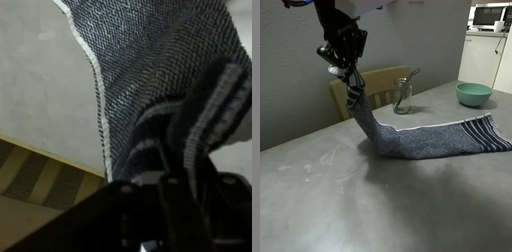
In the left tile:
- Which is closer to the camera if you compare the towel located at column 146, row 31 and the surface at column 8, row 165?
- The towel located at column 146, row 31
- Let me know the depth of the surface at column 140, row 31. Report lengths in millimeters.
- 169 millimeters
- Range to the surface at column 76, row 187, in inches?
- 19.1 inches
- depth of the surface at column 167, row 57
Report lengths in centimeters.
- 15.7 centimeters
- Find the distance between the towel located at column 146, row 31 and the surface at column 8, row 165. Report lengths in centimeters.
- 40.9 centimeters
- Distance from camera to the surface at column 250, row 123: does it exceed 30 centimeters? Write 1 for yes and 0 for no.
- 0
